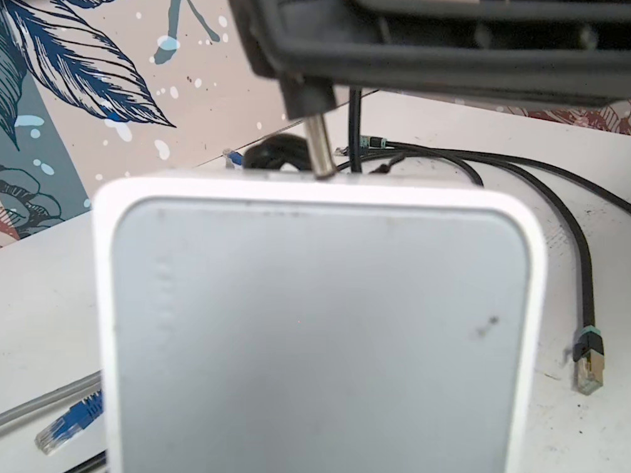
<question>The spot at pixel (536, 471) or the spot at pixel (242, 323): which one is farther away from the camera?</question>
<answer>spot at pixel (536, 471)</answer>
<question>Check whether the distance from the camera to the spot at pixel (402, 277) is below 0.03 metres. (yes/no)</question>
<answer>no</answer>
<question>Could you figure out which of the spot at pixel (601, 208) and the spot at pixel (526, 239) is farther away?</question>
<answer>spot at pixel (601, 208)</answer>
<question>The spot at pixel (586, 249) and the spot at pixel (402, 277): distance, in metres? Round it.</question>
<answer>0.33</answer>
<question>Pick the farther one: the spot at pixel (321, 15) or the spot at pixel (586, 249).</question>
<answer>spot at pixel (586, 249)</answer>
